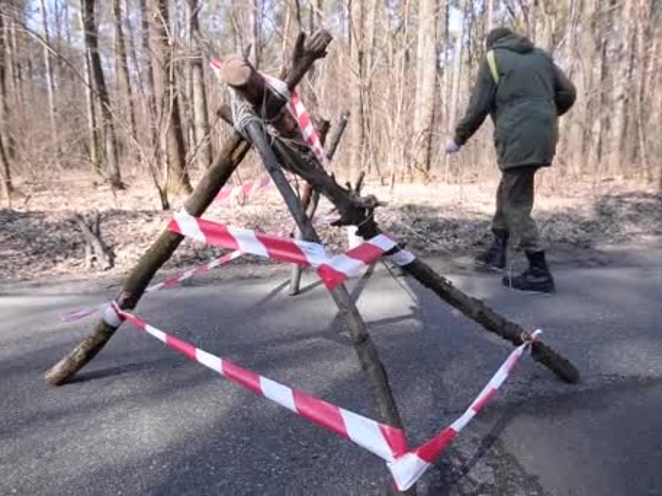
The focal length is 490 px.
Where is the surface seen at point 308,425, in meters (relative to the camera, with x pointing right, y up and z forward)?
(-0.10, -0.84, 2.33)

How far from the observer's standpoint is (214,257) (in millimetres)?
5519

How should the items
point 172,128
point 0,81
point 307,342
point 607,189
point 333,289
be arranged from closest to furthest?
point 333,289, point 307,342, point 172,128, point 607,189, point 0,81

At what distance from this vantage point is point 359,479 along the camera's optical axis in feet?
6.37

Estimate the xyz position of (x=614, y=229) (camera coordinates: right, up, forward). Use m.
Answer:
(4.15, 0.26, 6.88)

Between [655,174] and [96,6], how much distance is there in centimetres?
1361

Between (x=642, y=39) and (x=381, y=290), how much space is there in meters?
11.4

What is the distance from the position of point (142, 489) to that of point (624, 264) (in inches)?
205

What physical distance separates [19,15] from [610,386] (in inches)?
400

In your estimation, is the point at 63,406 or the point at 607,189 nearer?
the point at 63,406

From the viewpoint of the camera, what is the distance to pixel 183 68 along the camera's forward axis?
9801 mm

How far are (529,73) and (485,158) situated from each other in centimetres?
898

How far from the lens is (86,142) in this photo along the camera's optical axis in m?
11.8

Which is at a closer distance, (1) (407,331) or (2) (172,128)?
(1) (407,331)

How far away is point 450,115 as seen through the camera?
19.7m

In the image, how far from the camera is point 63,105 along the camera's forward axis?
11.9 meters

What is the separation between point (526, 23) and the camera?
1042cm

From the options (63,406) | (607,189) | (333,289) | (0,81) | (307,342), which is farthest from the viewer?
(0,81)

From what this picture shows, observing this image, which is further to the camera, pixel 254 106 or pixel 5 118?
pixel 5 118

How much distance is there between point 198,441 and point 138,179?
34.1ft

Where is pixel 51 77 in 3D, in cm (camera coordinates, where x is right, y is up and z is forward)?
(-892, 548, 1657)

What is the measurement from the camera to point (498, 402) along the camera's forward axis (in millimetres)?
2460

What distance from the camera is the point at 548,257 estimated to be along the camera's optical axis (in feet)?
18.1
